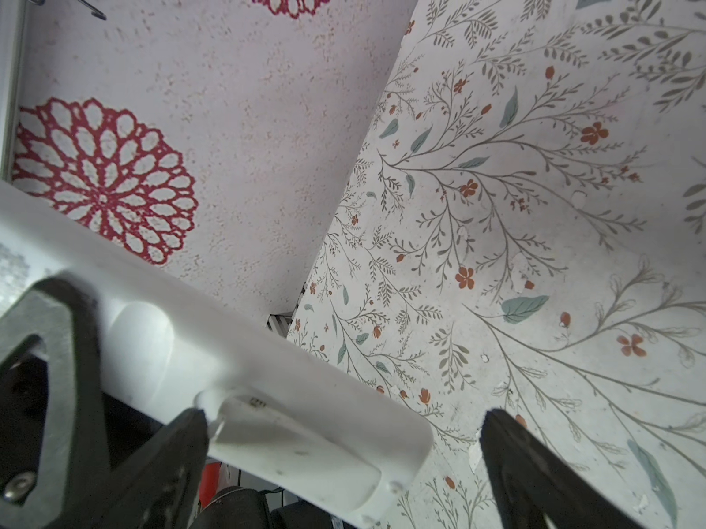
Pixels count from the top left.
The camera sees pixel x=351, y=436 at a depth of 10.1 centimetres.
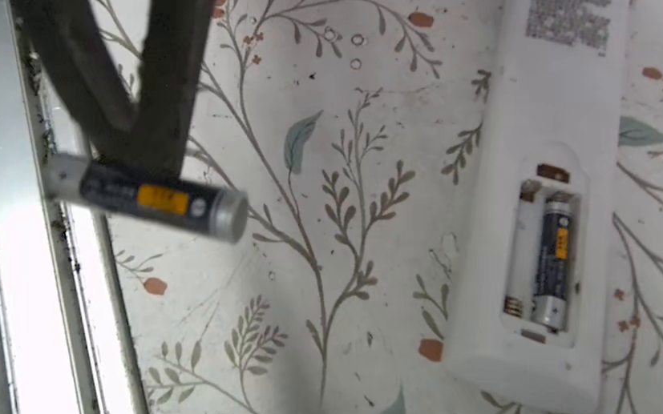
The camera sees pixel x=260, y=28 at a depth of 23.5 centimetres.
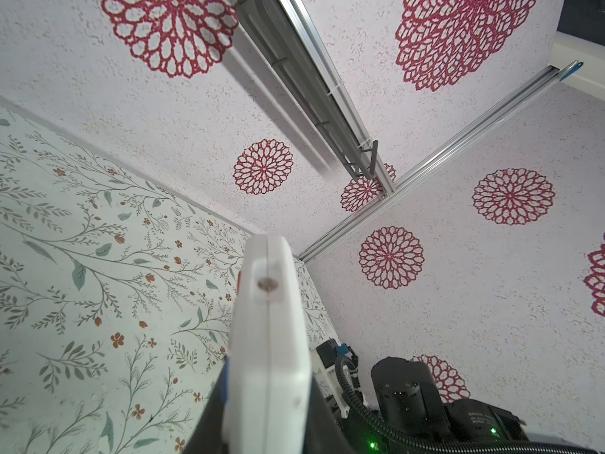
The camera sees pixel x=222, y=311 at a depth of 47.0 centimetres.
